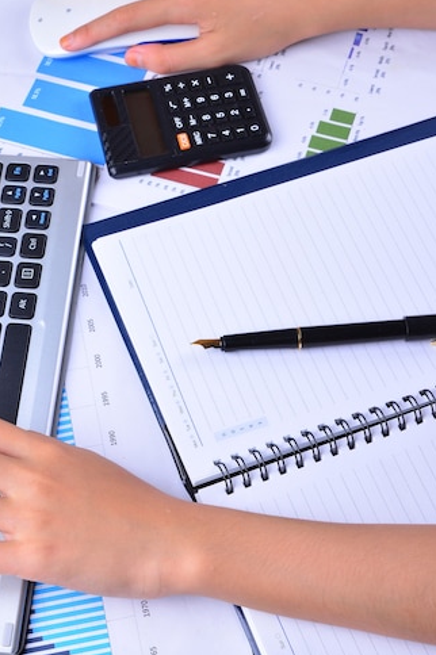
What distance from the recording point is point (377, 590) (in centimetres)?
57

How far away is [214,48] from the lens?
2.58ft

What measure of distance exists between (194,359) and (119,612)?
18cm

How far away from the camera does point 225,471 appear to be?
0.62m

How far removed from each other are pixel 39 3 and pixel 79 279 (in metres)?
0.27

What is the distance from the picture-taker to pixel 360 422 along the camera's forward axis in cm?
64

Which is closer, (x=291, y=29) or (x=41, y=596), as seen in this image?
(x=41, y=596)

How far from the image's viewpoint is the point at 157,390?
652mm

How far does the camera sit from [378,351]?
2.21 feet

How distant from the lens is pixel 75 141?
0.76 metres

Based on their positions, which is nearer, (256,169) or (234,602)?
(234,602)

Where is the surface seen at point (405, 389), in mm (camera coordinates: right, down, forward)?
(131, 43, 659)

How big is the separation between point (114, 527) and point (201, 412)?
0.11m

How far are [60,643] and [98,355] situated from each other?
7.8 inches

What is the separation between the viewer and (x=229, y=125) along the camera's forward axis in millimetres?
753

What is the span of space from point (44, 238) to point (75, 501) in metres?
0.21

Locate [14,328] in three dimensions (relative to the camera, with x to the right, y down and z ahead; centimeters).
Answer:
(-14, 0, 65)

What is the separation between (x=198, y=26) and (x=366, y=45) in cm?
15

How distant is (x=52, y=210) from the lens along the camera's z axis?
27.6 inches

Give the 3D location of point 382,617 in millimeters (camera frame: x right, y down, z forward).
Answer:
(98, 174, 568)

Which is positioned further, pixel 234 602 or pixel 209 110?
pixel 209 110
